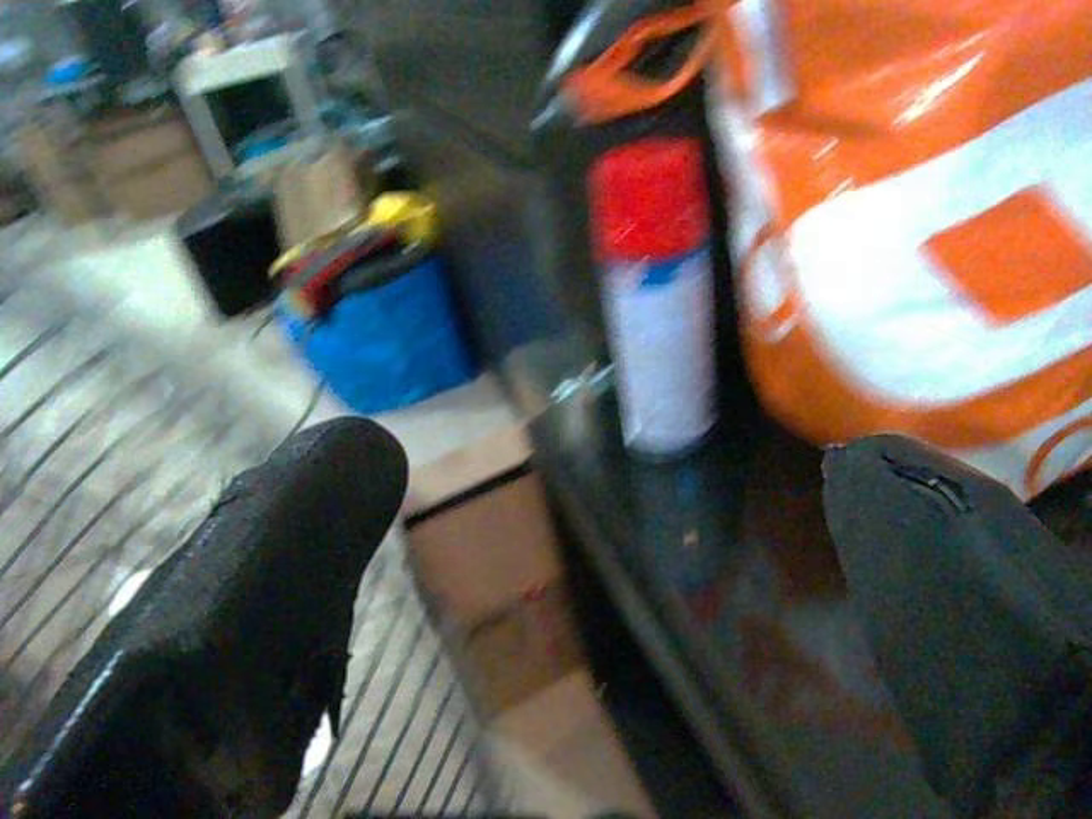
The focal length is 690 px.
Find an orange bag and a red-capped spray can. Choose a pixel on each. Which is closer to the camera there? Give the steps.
Orange bag: pixel (905, 140), depth: about 28.5 cm
Red-capped spray can: pixel (650, 200), depth: about 36.7 cm
Depths: 28.5 < 36.7
Answer: orange bag
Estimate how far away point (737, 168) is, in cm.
36.3
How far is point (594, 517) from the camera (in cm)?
47.8
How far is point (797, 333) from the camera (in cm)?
36.4
